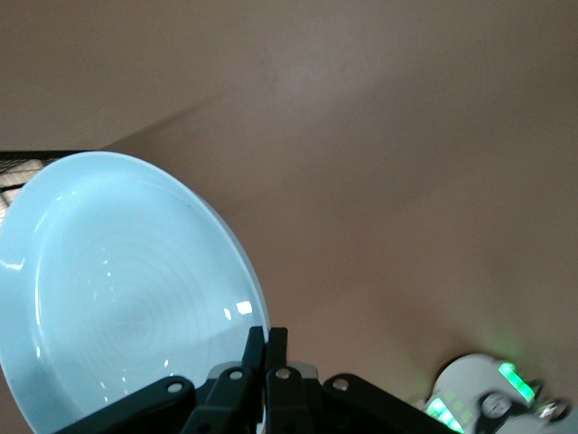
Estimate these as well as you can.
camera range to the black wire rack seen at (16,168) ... 0.368 metres
